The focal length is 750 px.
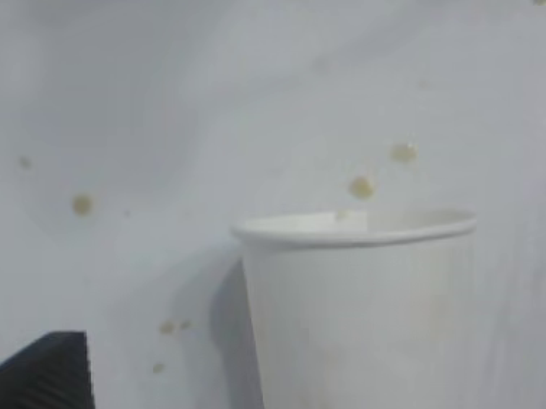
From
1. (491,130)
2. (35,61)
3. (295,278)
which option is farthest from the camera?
(35,61)

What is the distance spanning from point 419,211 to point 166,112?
9.6cm

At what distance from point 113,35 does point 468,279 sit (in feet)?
0.500

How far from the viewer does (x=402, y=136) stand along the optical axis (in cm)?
25.4

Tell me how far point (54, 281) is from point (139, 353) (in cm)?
3.9

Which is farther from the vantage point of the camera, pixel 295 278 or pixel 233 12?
pixel 233 12

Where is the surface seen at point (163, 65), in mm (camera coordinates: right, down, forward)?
(-38, -49, 269)

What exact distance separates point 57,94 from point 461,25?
5.72 inches

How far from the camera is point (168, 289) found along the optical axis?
0.852 feet

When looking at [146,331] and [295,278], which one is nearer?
[295,278]

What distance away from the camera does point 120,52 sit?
272 mm

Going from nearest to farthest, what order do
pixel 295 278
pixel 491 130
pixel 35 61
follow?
pixel 295 278, pixel 491 130, pixel 35 61

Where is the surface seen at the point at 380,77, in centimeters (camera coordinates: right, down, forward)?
(3.8, -4.5, 25.8)

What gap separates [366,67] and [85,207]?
11.0 centimetres

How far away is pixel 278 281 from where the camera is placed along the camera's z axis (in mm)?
191

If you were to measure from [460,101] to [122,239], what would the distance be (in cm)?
12.7

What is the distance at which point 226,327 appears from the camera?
0.255m

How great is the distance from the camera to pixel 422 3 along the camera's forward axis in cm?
25.9

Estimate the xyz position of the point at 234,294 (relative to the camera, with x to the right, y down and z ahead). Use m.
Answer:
(-0.013, 0.031, 0.256)

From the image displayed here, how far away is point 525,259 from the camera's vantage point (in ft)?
0.800

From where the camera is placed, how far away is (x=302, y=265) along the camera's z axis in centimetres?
18.5

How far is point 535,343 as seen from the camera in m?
0.240
